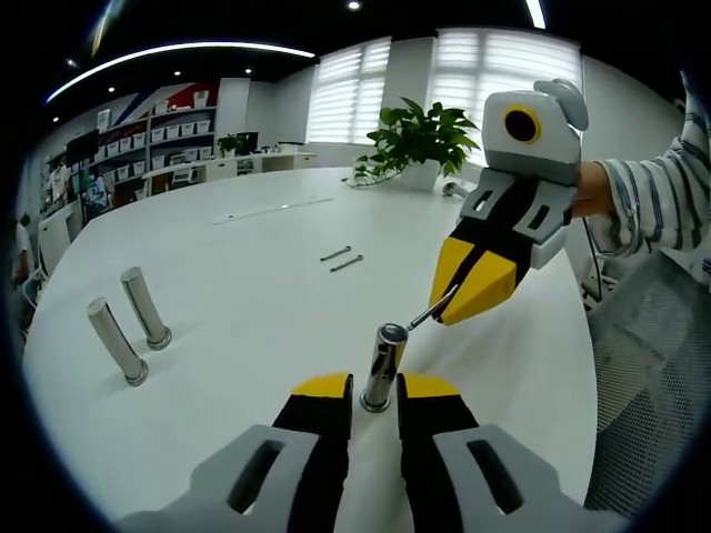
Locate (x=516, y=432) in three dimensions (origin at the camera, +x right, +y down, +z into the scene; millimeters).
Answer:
(97, 109, 107)

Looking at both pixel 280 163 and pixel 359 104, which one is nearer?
pixel 359 104

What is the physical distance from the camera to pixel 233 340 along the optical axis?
15.4 cm

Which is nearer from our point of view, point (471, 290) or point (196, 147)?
point (471, 290)

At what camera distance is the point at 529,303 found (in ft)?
0.817

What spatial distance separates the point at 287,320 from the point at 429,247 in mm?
250

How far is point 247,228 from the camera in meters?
0.343

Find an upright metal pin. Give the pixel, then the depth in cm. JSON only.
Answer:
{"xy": [384, 364], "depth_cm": 10.3}

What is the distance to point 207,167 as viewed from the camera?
2.001 metres

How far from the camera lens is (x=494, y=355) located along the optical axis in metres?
0.172

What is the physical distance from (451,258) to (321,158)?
3.927 metres

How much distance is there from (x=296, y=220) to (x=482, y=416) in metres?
0.392

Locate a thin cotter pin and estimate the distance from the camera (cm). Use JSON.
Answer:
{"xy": [429, 313], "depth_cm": 11.9}

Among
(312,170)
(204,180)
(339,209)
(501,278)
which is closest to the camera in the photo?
(501,278)

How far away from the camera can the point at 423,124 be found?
72.4cm

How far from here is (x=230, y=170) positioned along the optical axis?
2234 mm

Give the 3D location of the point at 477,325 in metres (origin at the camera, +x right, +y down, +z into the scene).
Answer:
(0.102, 0.053, 0.205)

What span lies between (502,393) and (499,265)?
4.03 inches

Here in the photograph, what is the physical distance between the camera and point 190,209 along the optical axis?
0.422 m
